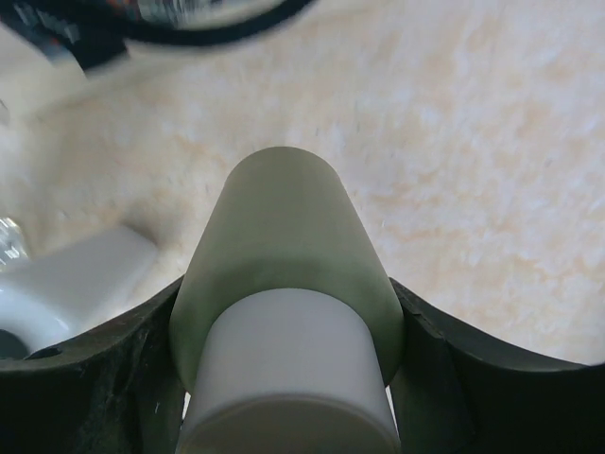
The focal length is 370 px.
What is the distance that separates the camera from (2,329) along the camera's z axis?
16.1 centimetres

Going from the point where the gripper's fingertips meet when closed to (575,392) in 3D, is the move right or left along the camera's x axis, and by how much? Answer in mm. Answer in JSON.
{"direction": "right", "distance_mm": 38}

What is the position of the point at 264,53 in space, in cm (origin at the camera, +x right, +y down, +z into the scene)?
(-3.3, -15.2, 31.6)

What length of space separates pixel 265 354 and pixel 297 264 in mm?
27

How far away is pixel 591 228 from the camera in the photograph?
387 mm

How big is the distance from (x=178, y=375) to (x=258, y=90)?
27.0 cm

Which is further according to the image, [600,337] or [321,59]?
[600,337]

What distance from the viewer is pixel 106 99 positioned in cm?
30.7

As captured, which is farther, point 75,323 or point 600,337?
point 600,337

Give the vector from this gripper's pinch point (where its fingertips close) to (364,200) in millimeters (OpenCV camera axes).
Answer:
(62, -49, 201)

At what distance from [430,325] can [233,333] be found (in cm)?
4.9

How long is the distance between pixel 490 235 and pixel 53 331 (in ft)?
1.213

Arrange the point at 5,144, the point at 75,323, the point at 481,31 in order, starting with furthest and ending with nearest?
the point at 481,31, the point at 5,144, the point at 75,323

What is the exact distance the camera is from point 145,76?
308mm

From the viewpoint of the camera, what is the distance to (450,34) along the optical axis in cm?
33.4

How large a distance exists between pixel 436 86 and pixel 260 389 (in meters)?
0.344

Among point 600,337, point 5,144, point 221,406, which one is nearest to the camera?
point 221,406

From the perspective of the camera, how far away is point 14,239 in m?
0.311

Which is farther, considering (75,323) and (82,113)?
(82,113)

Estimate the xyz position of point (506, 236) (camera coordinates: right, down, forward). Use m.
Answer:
(0.208, 0.007, 0.376)

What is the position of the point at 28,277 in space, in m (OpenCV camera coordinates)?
(-0.136, 0.024, 0.182)

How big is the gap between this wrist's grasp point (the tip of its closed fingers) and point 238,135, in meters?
0.211

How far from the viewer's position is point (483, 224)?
37.0 cm

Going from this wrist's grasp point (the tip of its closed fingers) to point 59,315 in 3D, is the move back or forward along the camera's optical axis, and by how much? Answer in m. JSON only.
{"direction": "forward", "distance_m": 0.026}

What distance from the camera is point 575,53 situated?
1.154 feet

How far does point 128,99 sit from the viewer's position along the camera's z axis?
0.309 metres

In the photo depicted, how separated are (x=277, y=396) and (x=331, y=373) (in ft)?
0.039
